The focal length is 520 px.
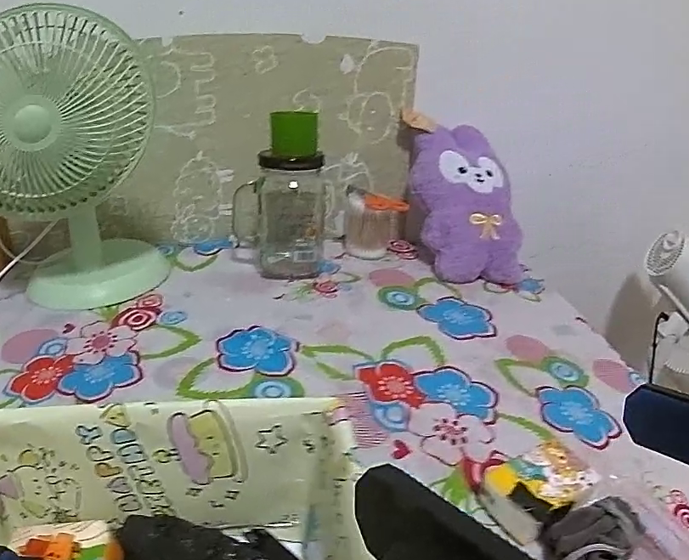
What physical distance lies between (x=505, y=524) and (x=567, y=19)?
2.370 ft

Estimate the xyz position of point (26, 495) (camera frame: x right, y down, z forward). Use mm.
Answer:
(-163, 107, 216)

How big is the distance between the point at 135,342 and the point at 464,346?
0.311 metres

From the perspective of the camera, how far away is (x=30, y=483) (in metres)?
0.214

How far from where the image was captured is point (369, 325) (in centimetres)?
51.2

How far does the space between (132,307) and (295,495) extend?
34.7 centimetres

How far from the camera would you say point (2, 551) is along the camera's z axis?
0.079 meters

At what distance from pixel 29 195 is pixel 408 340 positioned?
381 mm

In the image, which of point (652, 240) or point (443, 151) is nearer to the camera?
point (443, 151)

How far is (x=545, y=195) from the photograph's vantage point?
789 mm

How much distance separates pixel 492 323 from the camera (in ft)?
1.791

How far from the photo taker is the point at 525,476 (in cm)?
30.3

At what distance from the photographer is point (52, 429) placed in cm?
20.7

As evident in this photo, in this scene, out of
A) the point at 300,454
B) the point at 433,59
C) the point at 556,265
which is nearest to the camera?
the point at 300,454

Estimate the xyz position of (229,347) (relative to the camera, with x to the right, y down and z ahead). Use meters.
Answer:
(-0.102, 0.059, 0.456)

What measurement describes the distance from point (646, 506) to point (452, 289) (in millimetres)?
367

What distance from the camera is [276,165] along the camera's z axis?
55.1 cm

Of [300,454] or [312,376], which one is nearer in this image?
[300,454]

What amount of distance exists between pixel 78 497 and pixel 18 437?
0.149 ft

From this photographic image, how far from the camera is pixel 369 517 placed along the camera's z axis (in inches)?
3.56

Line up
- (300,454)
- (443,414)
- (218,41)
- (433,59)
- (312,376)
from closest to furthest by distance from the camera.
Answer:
1. (300,454)
2. (443,414)
3. (312,376)
4. (218,41)
5. (433,59)

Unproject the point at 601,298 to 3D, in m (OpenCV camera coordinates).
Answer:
(0.479, 0.010, 0.894)

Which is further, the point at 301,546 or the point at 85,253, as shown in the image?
the point at 85,253
